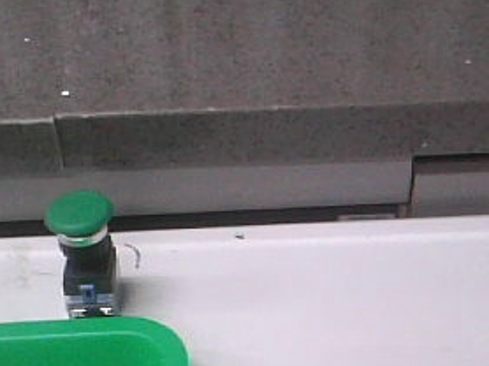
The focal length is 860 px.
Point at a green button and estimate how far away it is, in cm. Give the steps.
Position in the image: (81, 212)
Edges: (48, 213), (111, 213)
Apparent size = 111 − 48 = 63 px
Actual size ≈ 3.6 cm
Depth = focal length × actual size ÷ apparent size = 860 × 3.6 ÷ 63 = 49.1 cm
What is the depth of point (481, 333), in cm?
50.4
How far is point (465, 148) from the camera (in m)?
0.549
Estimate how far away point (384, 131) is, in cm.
54.1
